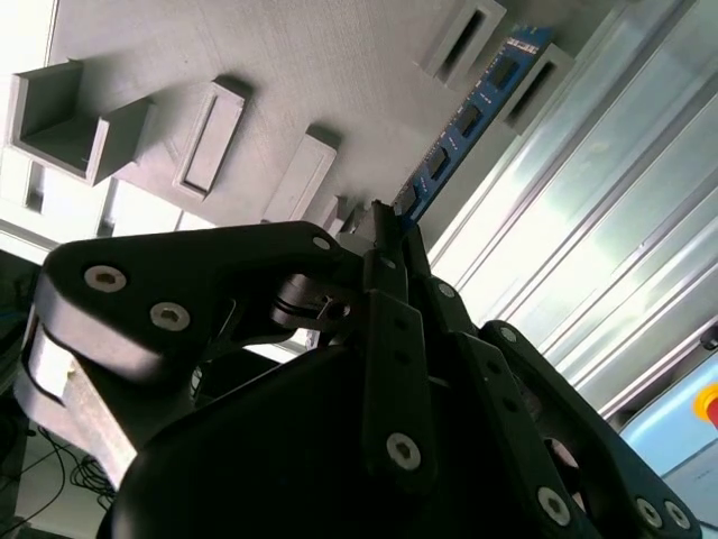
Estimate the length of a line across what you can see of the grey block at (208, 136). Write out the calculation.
Real span ≈ 1.8 cm
Edges: (192, 130), (229, 144)
Span in the image = √((229 - 192)² + (144 - 130)²) = 40 px
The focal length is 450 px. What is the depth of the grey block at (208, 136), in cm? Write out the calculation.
Distance = focal length · real span / span in the image = 450 · 1.8 / 40 = 20.2 cm
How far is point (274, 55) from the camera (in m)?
0.199
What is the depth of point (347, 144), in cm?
22.0
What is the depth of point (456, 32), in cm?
17.5
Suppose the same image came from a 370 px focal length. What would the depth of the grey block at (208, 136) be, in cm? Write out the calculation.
Distance = focal length · real span / span in the image = 370 · 1.8 / 40 = 16.6 cm
